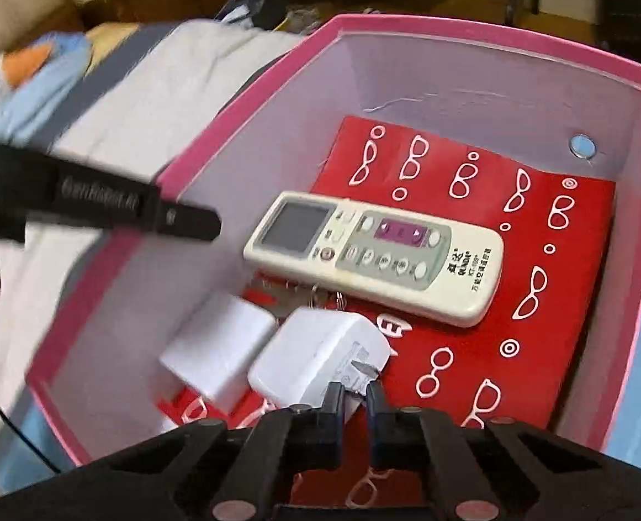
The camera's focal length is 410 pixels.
[INFO] point x=351, y=70 depth from viewpoint: 11.2 inches.
[INFO] camera range to point x=574, y=58: 7.1 inches.
[INFO] range point x=524, y=244 to point x=134, y=82: 21.8 inches.
[INFO] point x=134, y=82 depth estimate: 20.4 inches.
[INFO] spatial distance point x=498, y=302 to point x=332, y=193: 5.6 inches.
[INFO] point x=332, y=193 vs point x=459, y=32 farther: Point x=332, y=193.
[INFO] measured distance point x=459, y=32 to point x=574, y=58: 2.8 inches.
